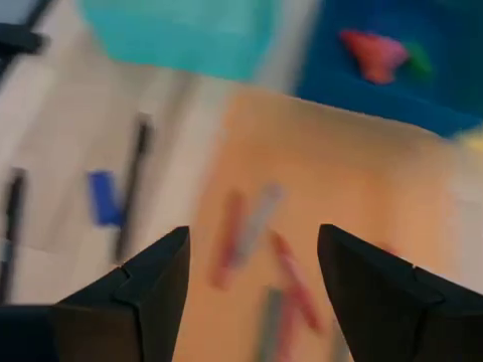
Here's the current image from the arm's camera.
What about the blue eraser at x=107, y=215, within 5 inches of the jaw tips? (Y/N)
N

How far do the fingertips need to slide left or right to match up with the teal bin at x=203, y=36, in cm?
2.8 centimeters left

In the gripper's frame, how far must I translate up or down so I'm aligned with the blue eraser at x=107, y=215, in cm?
7.1 centimeters down

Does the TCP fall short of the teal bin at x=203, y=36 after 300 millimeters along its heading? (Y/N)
N

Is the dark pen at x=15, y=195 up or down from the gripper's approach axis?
down

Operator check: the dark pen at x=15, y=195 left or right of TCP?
left

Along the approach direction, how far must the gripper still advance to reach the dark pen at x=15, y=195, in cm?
approximately 16.6 centimeters

